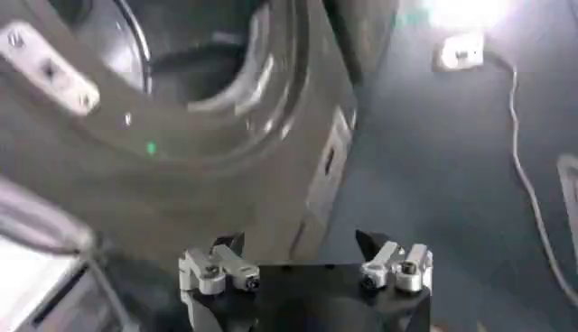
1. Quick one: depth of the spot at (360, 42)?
83.6 centimetres
